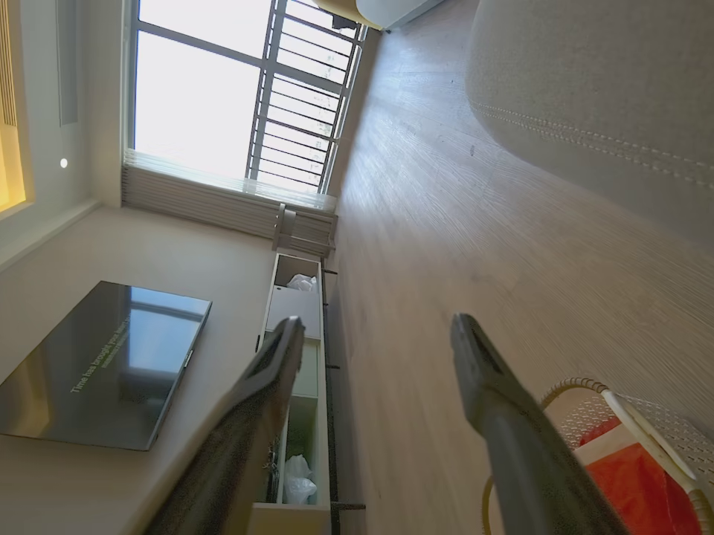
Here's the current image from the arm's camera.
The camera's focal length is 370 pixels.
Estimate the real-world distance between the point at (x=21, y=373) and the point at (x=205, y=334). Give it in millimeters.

863 mm

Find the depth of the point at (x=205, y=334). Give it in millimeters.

2316 mm

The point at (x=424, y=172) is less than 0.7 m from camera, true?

No

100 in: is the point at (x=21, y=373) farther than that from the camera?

No

